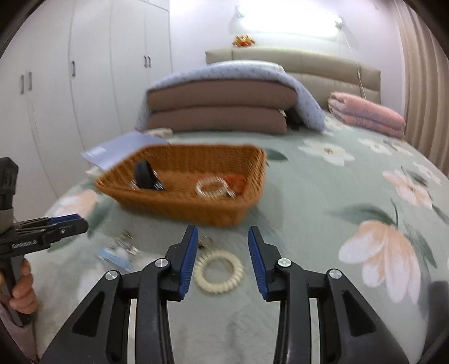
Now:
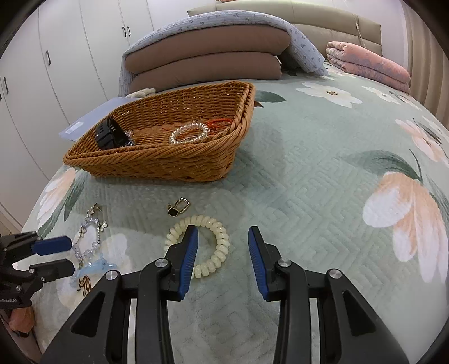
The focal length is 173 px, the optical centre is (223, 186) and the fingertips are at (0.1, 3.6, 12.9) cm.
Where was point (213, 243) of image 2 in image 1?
[230, 270]
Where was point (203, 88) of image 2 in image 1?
[223, 147]
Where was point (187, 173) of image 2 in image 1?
[211, 220]
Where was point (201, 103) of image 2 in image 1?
[220, 159]
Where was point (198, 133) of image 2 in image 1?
[218, 187]
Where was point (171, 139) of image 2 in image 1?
[197, 189]
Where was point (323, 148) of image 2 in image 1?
[314, 203]
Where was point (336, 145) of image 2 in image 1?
[325, 200]
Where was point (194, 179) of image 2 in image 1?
[215, 224]
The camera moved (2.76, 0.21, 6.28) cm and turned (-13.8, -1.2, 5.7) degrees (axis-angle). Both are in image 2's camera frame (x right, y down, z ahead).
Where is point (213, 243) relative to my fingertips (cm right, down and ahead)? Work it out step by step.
In image 1: (230, 270)
Lens distortion: small
Corrected for the turn = (230, 270) rotated by (13.8, 1.2, -5.7) degrees = (239, 222)
Parallax in x = 239 − 213 = 26 px
Pixels from centre = 239 − 223 = 16 px
Depth = (focal length × move right − pixels from centre × move ahead) / parallax = (173 × 2.76 − 16 × 6.28) / 26 = (477.48 − 100.48) / 26 = 377 / 26 = 14.5 cm
Right of the camera ≈ -0.9 cm
Down from the camera ≈ 5.0 cm
Offset = (right, down, depth) − fingertips = (-0.9, 5.0, 14.5) − (0.1, 3.6, 12.9) = (-1.0, 1.4, 1.6) cm
Is that point where the fingertips would close? maybe
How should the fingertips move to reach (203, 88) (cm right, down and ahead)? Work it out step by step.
In image 1: (223, 147)
Lens distortion: too large to triangulate
Estimated depth ≈ 24.7 cm
Right of the camera ≈ -3.4 cm
Down from the camera ≈ -16.0 cm
Offset = (right, down, depth) − fingertips = (-3.4, -16.0, 24.7) − (0.1, 3.6, 12.9) = (-3.5, -19.6, 11.8) cm
Is that point where the fingertips would close? no
